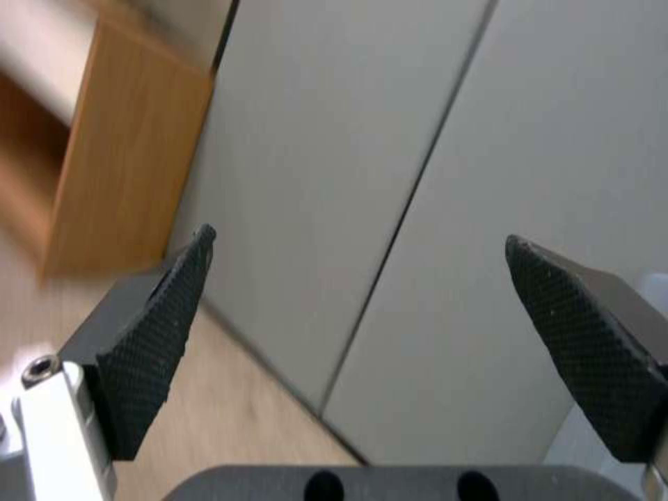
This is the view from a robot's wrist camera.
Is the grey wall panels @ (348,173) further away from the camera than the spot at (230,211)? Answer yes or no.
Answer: No
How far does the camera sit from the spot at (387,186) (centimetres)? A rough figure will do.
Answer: 72 centimetres
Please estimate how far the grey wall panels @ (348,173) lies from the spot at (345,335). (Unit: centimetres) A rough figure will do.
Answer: 27 centimetres
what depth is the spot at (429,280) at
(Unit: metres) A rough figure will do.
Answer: 0.70 metres
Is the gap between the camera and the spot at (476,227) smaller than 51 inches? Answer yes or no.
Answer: Yes
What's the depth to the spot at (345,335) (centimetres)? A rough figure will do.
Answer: 78 centimetres
